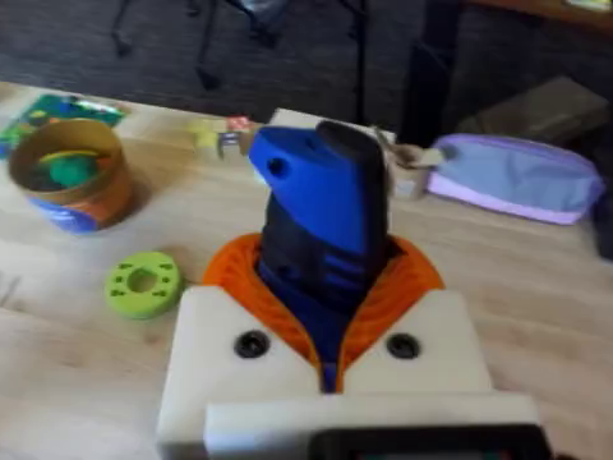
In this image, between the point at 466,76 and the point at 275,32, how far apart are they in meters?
1.120

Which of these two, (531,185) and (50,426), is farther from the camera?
(531,185)

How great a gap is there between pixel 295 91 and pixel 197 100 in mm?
490

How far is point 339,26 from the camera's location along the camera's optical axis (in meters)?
2.754

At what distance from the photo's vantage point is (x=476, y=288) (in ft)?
2.022

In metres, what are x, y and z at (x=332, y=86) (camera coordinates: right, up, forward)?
(0.135, 0.742, 2.399)

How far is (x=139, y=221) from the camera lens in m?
0.688

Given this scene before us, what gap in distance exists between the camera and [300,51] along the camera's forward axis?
8.486ft

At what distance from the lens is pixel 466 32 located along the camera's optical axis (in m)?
2.594

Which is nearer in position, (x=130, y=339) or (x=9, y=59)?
(x=130, y=339)

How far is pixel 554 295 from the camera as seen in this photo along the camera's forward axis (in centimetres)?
60.8

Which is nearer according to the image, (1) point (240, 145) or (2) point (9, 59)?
(1) point (240, 145)

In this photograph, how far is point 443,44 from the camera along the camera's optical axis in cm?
144.7

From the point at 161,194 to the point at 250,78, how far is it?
1862mm

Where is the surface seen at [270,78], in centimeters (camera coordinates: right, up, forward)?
(-18.9, 79.0, 243.5)

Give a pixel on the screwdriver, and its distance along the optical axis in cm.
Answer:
(322, 206), 16.2 cm

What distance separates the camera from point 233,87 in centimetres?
238.5

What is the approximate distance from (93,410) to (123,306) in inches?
4.70
